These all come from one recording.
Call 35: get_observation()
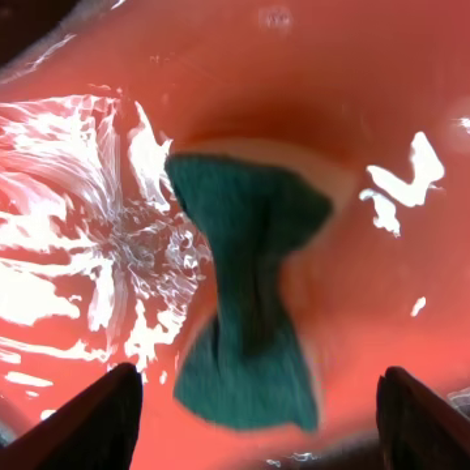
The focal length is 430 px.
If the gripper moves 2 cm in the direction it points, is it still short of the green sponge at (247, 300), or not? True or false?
True
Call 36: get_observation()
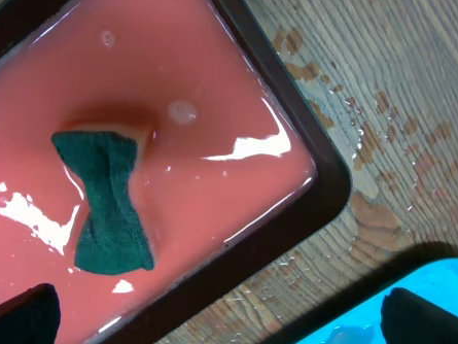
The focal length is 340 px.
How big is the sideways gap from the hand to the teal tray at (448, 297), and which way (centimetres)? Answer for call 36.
Right by 19.4 cm
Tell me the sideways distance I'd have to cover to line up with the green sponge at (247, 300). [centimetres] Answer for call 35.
Left by 0.3 cm
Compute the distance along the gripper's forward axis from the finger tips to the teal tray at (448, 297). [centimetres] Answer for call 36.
Approximately 14.1 cm
